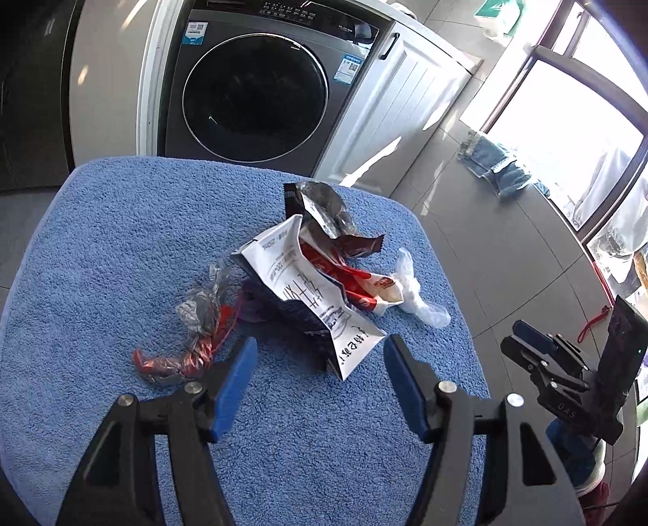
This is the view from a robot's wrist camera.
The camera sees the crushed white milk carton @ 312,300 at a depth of 188 mm.
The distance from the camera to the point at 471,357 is 285 mm.
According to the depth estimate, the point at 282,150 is 820 mm from the camera.
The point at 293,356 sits 205 mm from the camera.
